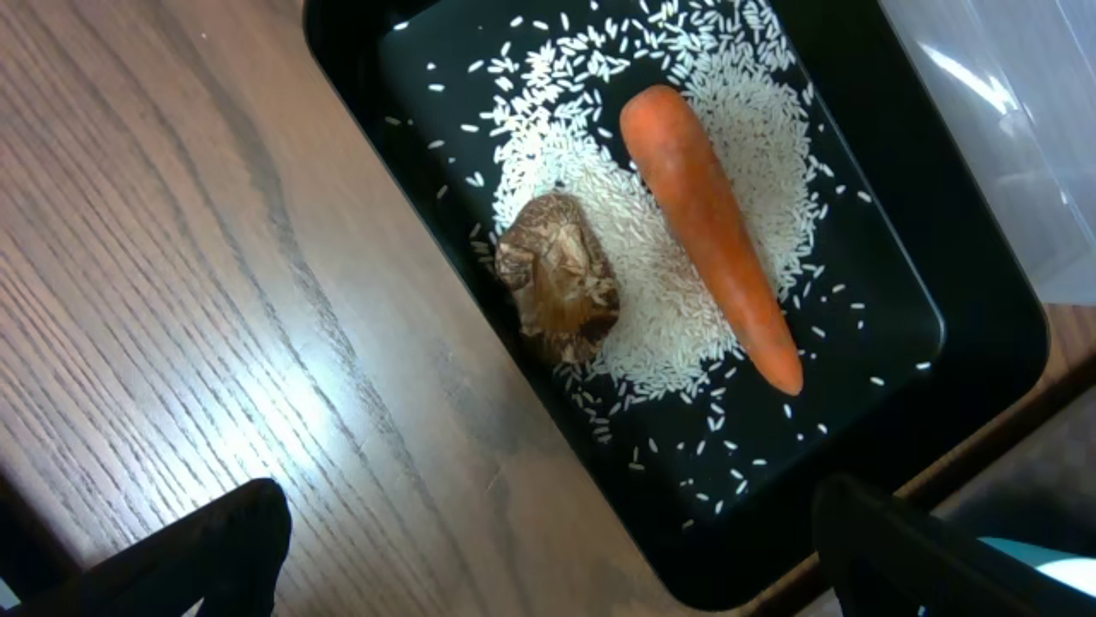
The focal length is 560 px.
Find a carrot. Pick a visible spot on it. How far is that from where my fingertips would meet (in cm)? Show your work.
Where the fingertips would meet: pixel (547, 506), depth ≈ 9.5 cm
Carrot: pixel (663, 134), depth ≈ 20.8 cm
Ahead = object depth - fingertip depth = 20.8 - 9.5 = 11.3 cm
Right of the fingertips ≈ 4.2 cm
Down from the fingertips ≈ -9.9 cm
Distance = √(ahead² + right² + down²) = √(11.3² + 4.2² + (-9.9)²) = 15.6 cm
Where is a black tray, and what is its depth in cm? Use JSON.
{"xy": [953, 316], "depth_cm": 25.3}
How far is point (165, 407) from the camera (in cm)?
21.8
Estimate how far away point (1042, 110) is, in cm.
25.9
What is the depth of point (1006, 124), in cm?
25.7
